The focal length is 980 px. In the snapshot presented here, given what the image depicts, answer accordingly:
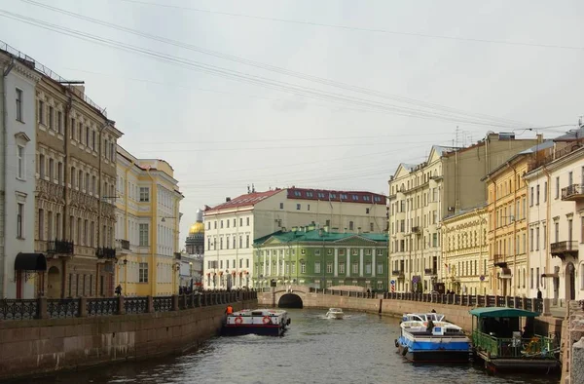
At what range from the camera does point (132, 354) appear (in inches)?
1602

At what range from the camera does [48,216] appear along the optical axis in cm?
4966

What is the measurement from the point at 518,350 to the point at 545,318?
16.9ft

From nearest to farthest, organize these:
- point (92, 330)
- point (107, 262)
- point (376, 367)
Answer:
point (92, 330) → point (376, 367) → point (107, 262)

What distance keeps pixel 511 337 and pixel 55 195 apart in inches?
950

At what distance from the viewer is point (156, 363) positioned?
4150 centimetres

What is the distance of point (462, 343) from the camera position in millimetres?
44469

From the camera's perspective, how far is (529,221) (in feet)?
218

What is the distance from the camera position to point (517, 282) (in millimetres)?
70750

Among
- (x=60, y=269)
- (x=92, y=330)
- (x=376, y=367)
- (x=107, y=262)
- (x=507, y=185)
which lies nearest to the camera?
(x=92, y=330)

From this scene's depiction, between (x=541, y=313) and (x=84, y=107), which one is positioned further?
(x=84, y=107)

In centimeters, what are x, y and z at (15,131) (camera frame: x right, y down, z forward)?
(-1237, -272, 4378)

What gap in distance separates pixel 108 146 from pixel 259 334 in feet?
52.3

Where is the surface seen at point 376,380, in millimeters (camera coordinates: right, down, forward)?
(3334, 7459, 38812)

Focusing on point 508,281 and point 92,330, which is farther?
point 508,281

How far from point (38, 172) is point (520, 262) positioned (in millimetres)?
36376

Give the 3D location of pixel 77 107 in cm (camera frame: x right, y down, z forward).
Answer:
(-1202, -472, 5491)

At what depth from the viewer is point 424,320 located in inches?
2143

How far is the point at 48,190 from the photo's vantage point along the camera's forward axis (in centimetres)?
4941

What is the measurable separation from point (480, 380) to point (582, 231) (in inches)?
774

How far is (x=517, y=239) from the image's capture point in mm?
70500

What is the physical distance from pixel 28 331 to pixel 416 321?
26713mm

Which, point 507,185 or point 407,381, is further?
point 507,185
